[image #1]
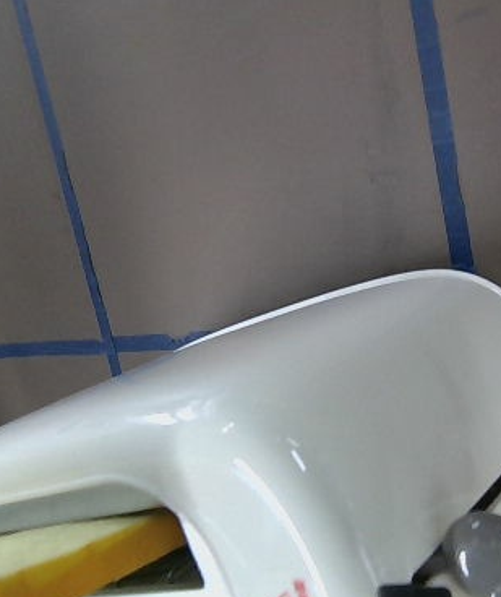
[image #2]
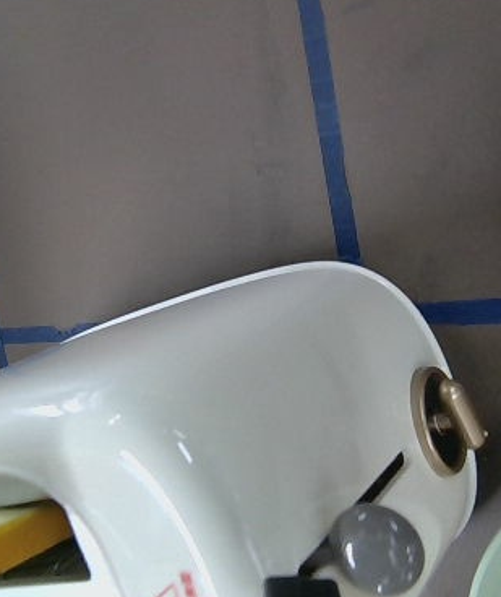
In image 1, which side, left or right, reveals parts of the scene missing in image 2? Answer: left
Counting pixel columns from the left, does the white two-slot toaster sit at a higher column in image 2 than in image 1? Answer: no
